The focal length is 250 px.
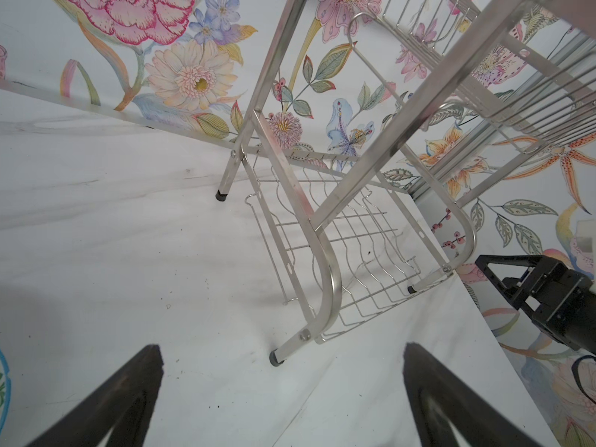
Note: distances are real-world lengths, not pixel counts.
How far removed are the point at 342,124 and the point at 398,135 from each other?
16.95 inches

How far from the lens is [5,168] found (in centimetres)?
25.8

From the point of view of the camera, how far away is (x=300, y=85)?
0.471m

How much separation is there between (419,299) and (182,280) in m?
0.419

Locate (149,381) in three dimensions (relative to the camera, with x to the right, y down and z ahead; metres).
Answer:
(-0.052, 0.051, 0.085)

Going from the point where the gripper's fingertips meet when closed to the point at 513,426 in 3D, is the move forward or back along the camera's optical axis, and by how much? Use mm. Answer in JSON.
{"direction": "back", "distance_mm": 31}

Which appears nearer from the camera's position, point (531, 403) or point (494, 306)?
point (531, 403)

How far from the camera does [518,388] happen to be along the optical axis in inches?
19.00

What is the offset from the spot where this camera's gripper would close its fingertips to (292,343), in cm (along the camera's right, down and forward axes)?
(0.0, 6.5, 16.3)

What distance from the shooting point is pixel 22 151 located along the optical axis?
27.7 cm

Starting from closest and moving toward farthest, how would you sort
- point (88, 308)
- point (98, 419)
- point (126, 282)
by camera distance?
point (98, 419), point (88, 308), point (126, 282)

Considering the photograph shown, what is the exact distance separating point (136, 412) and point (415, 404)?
0.096 metres

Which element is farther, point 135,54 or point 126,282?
point 135,54

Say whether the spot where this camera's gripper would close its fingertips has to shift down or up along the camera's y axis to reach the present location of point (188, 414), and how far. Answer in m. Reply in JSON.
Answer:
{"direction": "down", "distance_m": 0.115}

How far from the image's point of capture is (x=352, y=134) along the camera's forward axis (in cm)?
59.2

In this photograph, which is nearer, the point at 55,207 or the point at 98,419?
the point at 98,419

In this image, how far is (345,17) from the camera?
403mm

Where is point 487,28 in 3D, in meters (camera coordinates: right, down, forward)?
(0.092, -0.089, 0.126)

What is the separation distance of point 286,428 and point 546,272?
13.02 inches

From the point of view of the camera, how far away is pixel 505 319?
590 millimetres

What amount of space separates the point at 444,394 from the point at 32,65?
1.841ft

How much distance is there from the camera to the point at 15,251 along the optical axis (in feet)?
0.738

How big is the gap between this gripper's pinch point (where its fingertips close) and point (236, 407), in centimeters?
20.4

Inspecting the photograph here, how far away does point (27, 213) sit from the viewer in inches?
9.70

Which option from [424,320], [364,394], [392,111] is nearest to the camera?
[364,394]

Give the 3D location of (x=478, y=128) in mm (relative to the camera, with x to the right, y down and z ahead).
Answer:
(443, -220, 642)

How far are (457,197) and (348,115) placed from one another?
0.381m
